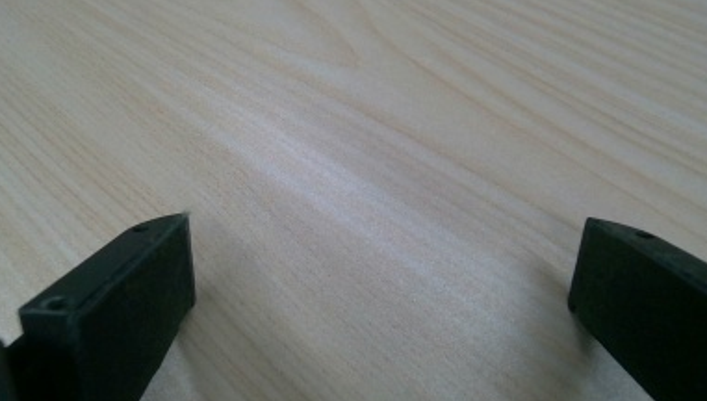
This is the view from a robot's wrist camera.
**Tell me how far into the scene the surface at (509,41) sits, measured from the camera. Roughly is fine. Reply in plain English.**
It's about 14 cm away.

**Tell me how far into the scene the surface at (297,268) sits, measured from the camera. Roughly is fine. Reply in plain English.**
It's about 10 cm away.

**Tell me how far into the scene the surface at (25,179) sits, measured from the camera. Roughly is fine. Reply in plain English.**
It's about 11 cm away.

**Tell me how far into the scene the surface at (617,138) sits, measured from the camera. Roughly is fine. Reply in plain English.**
It's about 12 cm away.

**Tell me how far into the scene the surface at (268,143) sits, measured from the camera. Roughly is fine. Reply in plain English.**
It's about 12 cm away.

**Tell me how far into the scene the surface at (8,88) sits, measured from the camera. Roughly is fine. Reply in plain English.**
It's about 13 cm away.

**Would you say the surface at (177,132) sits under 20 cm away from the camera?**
yep

